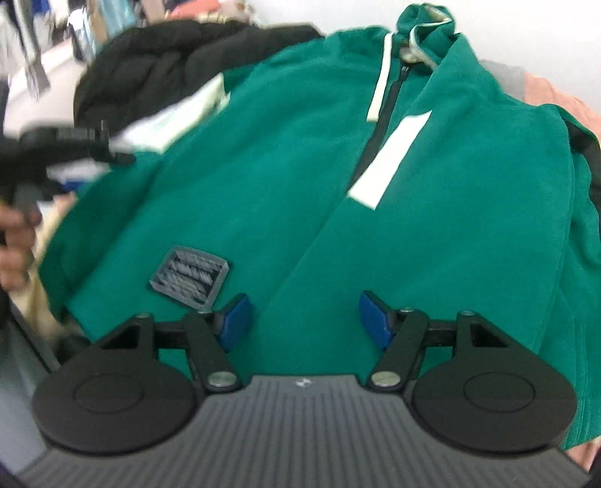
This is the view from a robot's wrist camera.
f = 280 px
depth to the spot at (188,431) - 0.04 m
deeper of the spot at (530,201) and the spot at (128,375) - The spot at (530,201)
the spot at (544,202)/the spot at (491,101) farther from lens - The spot at (491,101)
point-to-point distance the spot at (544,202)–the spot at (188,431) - 0.26 m
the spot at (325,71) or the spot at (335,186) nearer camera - The spot at (335,186)
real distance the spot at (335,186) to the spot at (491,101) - 0.24 m
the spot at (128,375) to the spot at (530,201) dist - 0.26 m
